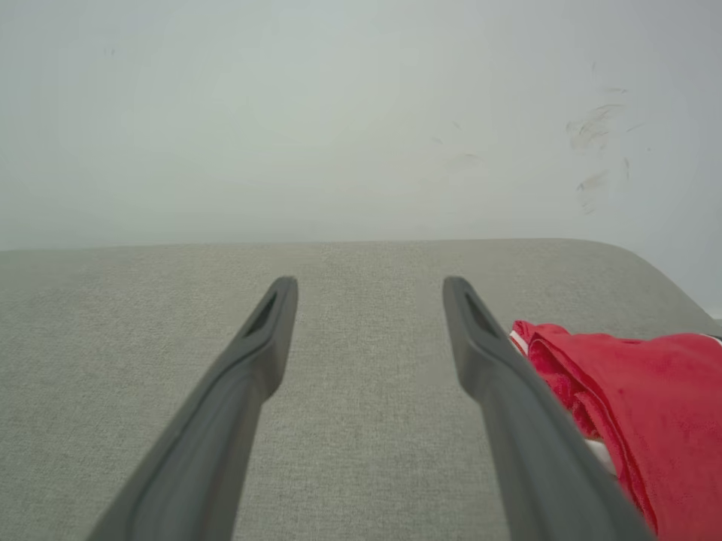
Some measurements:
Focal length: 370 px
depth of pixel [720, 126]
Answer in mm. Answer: It's 541 millimetres away.
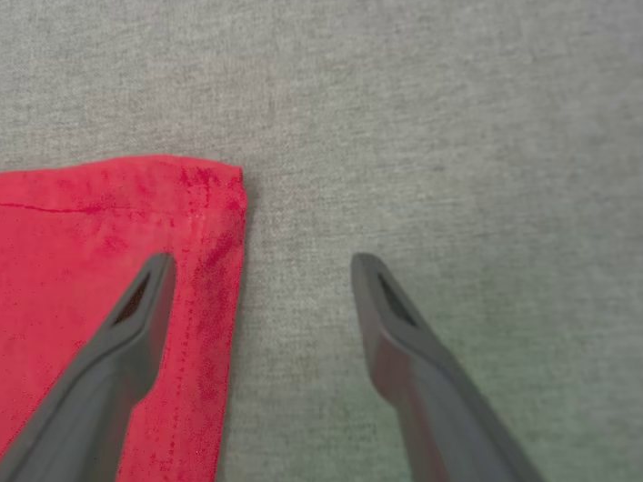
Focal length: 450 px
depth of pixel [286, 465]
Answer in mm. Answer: It's 114 millimetres away.
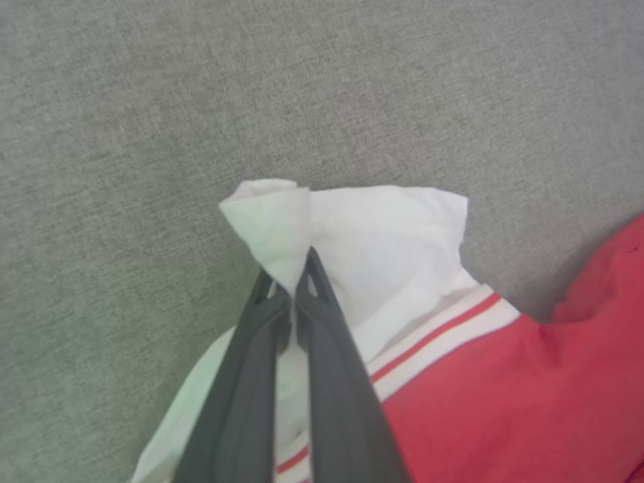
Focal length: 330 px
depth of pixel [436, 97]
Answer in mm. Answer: It's 146 millimetres away.
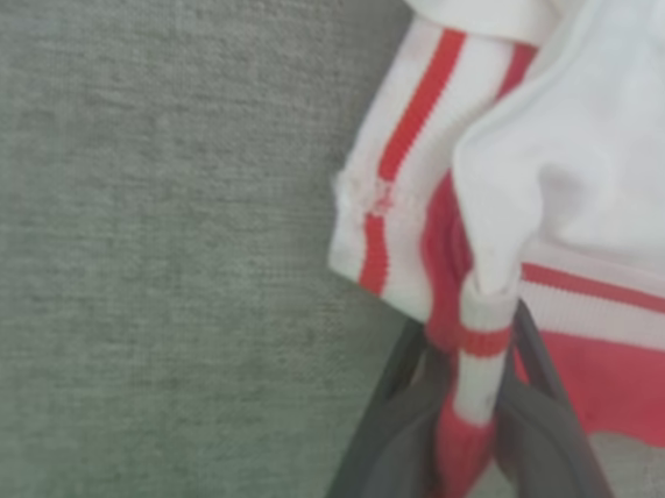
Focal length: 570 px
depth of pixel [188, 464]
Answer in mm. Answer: It's 109 millimetres away.
